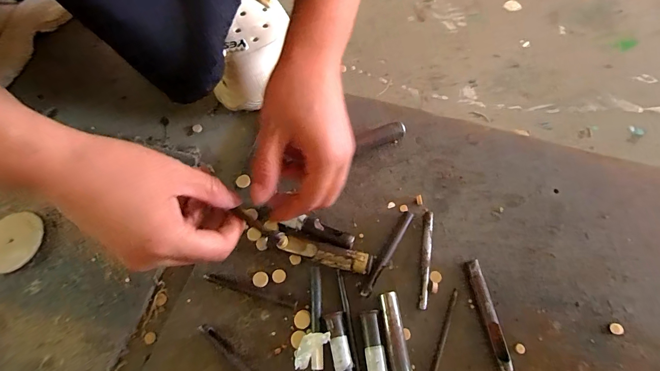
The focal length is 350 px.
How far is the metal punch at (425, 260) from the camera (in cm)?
30.9
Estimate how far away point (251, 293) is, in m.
0.302
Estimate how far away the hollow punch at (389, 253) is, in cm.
31.1
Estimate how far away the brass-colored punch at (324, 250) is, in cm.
31.0
